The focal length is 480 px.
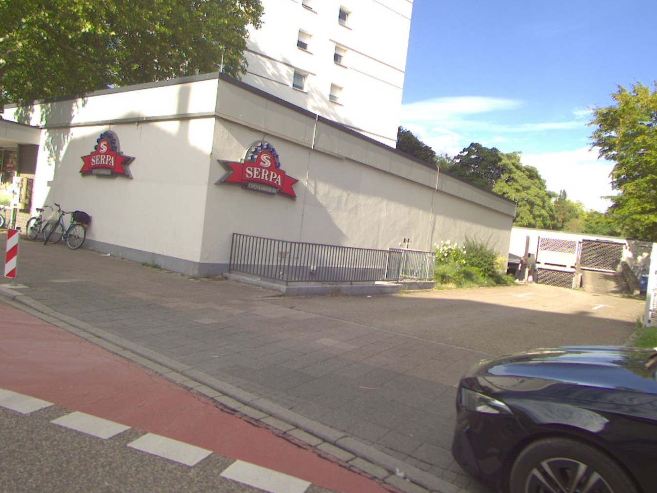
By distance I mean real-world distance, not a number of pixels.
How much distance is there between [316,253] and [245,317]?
262 inches

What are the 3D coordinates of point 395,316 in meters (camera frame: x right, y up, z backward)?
(1.30, -1.32, -9.40)

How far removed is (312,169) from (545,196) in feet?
188

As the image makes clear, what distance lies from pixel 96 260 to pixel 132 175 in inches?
91.1

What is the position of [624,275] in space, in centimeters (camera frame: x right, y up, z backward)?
(2199, -206, -3527)

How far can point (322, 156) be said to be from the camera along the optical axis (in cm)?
1401

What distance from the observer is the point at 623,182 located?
23.5 m

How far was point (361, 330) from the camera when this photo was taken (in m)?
7.49

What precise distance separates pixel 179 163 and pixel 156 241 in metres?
1.95

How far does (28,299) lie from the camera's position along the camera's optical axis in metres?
7.36

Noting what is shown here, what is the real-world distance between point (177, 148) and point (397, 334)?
7.28 m

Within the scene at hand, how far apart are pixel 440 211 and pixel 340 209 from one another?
23.4 ft

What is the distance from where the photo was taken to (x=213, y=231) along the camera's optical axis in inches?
441

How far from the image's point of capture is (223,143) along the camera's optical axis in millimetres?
11161

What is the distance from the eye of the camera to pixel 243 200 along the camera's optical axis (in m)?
11.8

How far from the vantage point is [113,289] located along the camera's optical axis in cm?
877

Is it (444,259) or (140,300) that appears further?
(444,259)

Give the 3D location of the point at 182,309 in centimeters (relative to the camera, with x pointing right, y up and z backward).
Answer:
(-234, -97, -787)

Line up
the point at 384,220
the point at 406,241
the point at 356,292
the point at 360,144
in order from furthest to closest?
the point at 406,241 > the point at 384,220 > the point at 360,144 > the point at 356,292

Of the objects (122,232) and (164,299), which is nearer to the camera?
(164,299)

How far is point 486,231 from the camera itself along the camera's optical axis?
25.1m

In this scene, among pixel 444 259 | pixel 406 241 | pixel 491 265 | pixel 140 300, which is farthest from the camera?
pixel 491 265

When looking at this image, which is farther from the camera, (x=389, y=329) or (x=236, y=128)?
(x=236, y=128)
